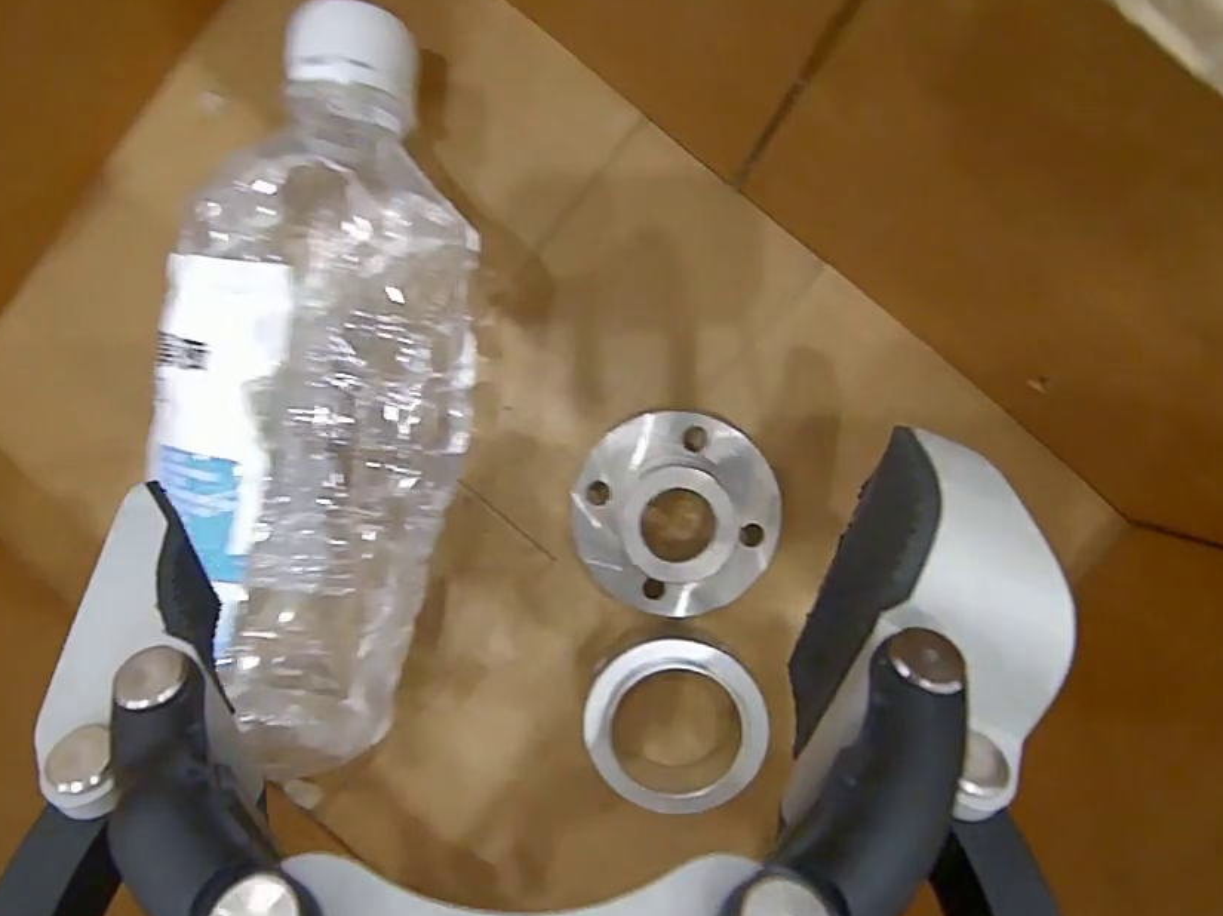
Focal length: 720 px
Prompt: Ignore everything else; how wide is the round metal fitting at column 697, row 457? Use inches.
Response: 2.3 in

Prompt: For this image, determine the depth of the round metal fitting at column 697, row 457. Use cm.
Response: 19.9 cm

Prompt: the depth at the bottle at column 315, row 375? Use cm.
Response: 16.6 cm

